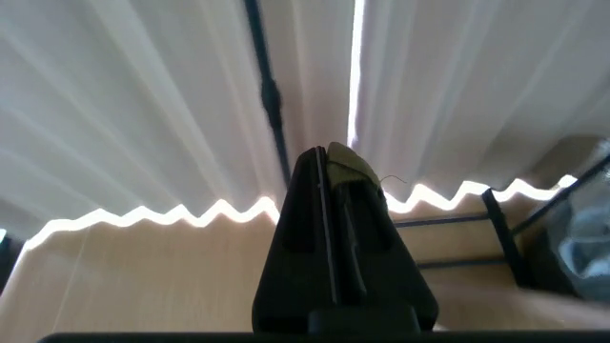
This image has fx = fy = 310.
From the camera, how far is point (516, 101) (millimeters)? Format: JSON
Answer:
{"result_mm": 779}
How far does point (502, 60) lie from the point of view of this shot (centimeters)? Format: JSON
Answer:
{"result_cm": 69}
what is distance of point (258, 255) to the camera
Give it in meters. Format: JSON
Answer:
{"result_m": 1.21}
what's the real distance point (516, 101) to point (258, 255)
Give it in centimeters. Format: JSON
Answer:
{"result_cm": 97}
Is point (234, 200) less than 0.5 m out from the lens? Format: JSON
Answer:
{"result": false}
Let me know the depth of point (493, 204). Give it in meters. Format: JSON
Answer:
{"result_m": 1.20}
